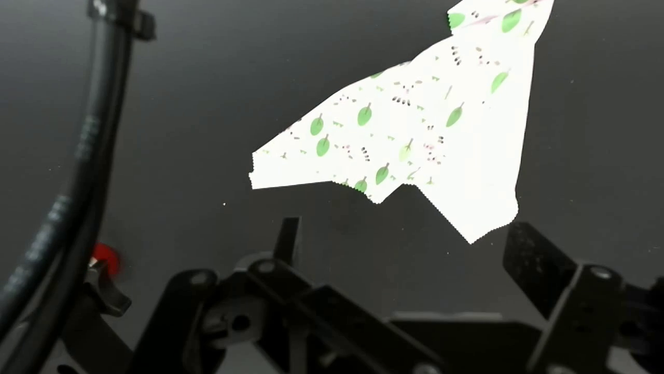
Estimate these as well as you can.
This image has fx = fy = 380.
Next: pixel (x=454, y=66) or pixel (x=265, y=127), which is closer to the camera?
pixel (x=454, y=66)
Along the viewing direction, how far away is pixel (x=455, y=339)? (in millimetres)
89 millimetres
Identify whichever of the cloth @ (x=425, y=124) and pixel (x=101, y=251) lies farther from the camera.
pixel (x=101, y=251)
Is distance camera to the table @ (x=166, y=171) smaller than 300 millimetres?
no
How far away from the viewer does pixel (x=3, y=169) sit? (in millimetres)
408 millimetres
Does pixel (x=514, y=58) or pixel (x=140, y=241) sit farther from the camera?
pixel (x=140, y=241)
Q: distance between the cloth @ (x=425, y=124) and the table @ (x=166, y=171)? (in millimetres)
265 millimetres
